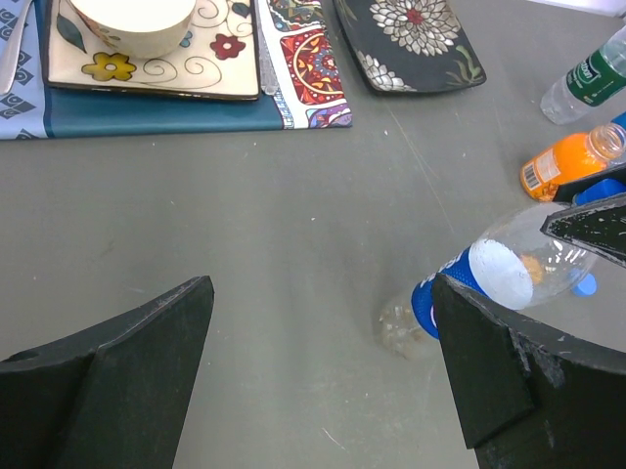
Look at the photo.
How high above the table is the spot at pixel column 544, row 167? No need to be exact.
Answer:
approx. 44 millimeters
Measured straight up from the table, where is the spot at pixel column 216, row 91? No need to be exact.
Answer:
approx. 19 millimeters
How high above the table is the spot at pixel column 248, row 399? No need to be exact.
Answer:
approx. 0 millimeters
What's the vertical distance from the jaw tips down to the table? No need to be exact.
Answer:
approx. 229 millimeters
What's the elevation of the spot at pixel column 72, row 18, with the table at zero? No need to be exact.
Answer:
approx. 17 millimeters
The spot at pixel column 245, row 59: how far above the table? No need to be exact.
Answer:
approx. 20 millimeters
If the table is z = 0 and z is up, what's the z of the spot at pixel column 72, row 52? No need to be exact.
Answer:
approx. 16 millimeters
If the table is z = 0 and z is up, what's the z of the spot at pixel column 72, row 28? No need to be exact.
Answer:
approx. 17 millimeters
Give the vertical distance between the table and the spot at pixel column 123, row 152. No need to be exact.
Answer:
approx. 0 millimeters
